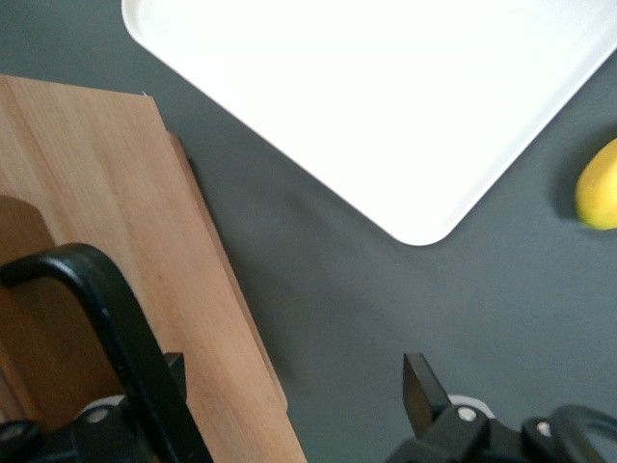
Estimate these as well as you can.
the tray @ (386, 87) z distance from camera (centimeters) = 31.6
pixel (365, 438) distance from lens (centimeters) = 42.4
further back: pixel (413, 71) or the handle @ (117, 329) = pixel (413, 71)
farther from lens, pixel (184, 352) or pixel (265, 226) = pixel (265, 226)
pixel (398, 217) → the tray @ (386, 87) length (centimeters) = 11.4
pixel (140, 45) camera distance (centimeters) = 37.1
pixel (457, 18) range from camera (centimeters) = 28.8
real distance the handle @ (117, 329) to pixel (457, 18) (centimeters) = 31.7
